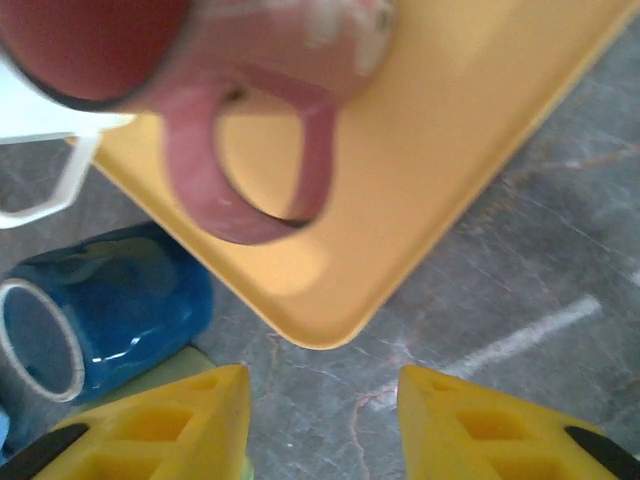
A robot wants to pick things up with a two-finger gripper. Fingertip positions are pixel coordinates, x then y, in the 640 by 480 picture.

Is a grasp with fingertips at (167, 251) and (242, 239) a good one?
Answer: No

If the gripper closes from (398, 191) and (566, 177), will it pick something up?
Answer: No

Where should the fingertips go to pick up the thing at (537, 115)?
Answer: [[266, 328], [284, 284]]

